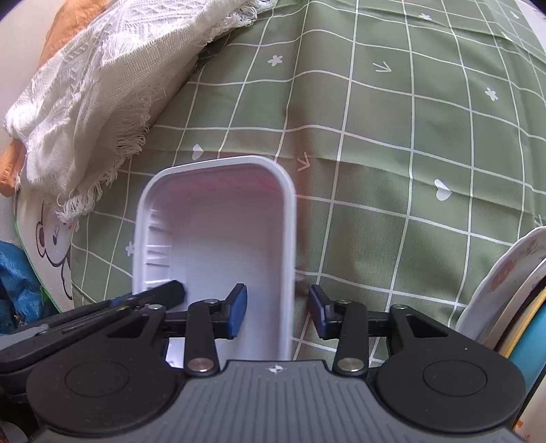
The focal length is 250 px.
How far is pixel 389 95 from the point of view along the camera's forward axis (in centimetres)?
15.8

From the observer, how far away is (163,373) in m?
0.048

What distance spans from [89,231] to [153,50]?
0.203 metres

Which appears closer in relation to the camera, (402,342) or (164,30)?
(402,342)

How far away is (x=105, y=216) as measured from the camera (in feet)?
0.754

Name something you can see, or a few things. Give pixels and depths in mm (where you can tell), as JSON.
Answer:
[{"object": "orange fabric", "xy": [10, 170]}, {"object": "fringed cream cloth", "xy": [95, 95], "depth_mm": 162}, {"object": "tablecloth", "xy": [392, 136], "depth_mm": 153}]

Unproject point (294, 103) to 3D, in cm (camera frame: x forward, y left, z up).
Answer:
(17.8, -1.4, 9.7)

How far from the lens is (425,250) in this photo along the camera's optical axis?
143mm

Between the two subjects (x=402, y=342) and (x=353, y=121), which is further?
(x=353, y=121)

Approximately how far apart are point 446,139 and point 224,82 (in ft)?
0.646

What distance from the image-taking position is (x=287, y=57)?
0.189 meters

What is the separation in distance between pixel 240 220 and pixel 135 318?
99mm

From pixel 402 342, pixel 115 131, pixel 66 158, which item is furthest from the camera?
pixel 66 158

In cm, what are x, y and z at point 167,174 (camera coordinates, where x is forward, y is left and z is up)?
(15.3, 7.1, 3.6)

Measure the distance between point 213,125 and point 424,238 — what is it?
0.620ft

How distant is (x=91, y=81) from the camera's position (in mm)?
163

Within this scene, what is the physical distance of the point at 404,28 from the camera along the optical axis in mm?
161

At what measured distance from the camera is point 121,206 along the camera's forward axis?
0.743 feet
